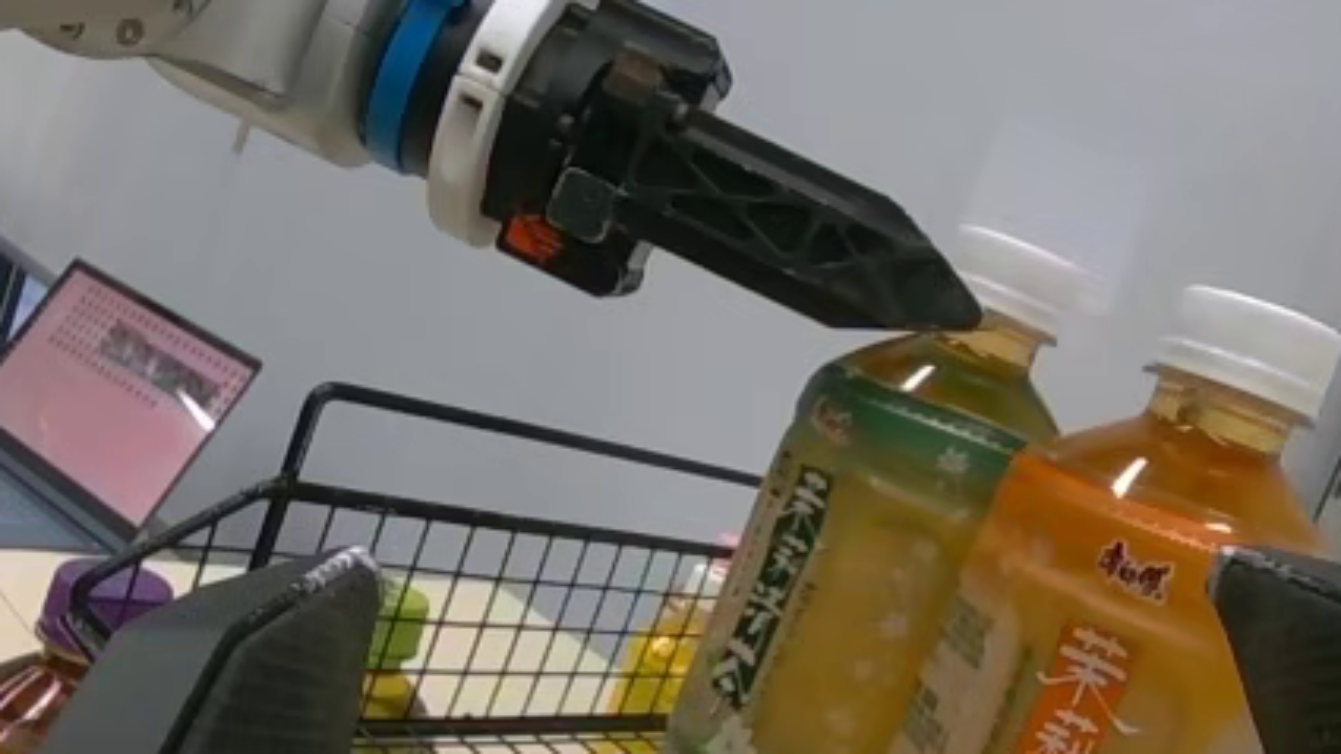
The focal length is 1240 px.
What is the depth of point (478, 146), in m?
0.257
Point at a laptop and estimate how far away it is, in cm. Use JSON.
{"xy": [112, 389], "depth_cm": 115.3}
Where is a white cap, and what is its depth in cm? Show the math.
Pixel: (1260, 348)
Opposite edges: (1177, 320), (1329, 375)
Size in the image = sqrt((1329 - 1177)^2 + (375 - 320)^2) = 162 px
Actual size: about 2.8 cm
Distance = focal length * actual size / size in the image = 1240 * 2.8 / 162 = 21.4 cm
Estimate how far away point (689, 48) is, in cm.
26.5
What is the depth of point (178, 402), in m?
1.119
